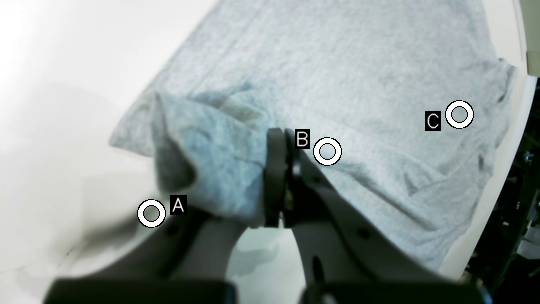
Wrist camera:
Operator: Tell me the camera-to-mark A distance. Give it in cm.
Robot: It's 15.8 centimetres away.
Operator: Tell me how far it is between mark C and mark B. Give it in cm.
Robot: approx 29.9 centimetres
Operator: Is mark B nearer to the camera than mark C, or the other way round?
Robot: Mark B is closest.
